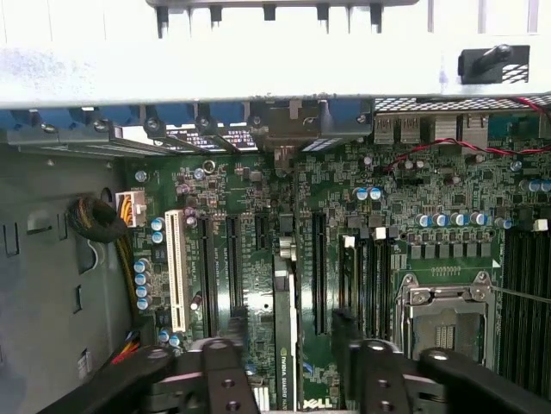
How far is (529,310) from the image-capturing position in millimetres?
254

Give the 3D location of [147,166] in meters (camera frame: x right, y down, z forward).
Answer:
(-0.090, -0.031, 0.240)

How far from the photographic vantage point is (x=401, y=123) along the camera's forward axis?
223 mm

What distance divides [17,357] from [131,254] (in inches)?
4.13

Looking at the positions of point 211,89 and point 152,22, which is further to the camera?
point 152,22

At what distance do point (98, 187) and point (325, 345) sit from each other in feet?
0.638

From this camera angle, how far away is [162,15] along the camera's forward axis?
248 mm

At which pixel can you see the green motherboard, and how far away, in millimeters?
(431, 197), 246 millimeters

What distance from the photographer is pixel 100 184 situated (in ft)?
0.711

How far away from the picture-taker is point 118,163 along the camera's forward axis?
0.237m

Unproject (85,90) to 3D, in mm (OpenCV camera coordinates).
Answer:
(-50, -32, 90)

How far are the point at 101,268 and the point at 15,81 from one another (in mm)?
151

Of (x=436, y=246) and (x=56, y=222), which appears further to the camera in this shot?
(x=436, y=246)

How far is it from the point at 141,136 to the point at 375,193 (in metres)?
0.159

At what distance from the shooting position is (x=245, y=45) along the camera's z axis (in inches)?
3.52

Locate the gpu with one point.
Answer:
[286, 328]

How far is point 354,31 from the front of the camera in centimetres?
25.2

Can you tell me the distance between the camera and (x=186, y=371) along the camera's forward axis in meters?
0.097

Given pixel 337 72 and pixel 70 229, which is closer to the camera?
pixel 337 72

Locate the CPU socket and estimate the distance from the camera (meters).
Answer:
(443, 315), 0.252 meters
